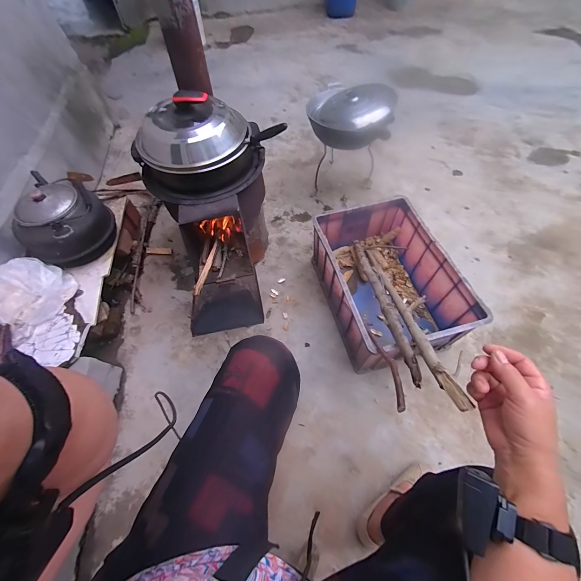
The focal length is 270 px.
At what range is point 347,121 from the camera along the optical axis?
1.02 metres

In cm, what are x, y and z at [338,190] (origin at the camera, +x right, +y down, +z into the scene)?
(22.3, -46.7, 127.8)

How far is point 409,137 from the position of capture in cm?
142.2

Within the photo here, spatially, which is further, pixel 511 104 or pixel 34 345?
pixel 511 104

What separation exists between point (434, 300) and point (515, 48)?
80.43 inches

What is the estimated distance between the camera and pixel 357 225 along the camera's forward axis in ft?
3.30

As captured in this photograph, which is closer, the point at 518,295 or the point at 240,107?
the point at 518,295

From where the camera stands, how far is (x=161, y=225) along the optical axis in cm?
124.0

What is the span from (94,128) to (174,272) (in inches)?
40.28

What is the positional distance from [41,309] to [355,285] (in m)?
1.01

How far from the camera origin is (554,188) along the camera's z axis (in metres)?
1.24

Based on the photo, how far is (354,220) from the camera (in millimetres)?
978

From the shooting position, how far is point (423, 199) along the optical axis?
121.5 cm

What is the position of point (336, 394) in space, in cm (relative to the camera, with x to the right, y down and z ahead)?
(14.2, 32.0, 84.1)

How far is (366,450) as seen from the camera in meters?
0.77

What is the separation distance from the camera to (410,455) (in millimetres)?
746

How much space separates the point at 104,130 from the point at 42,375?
192.4cm

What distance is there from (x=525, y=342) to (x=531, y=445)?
0.78 metres

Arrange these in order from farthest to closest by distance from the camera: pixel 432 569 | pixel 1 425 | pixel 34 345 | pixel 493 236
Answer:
pixel 493 236 > pixel 34 345 > pixel 432 569 > pixel 1 425

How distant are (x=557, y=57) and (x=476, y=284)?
1.85 meters

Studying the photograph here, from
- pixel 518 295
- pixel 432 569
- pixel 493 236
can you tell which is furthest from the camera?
pixel 493 236

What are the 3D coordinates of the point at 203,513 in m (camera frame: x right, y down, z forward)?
(-0.114, 0.293, 0.358)

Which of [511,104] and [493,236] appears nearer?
[493,236]
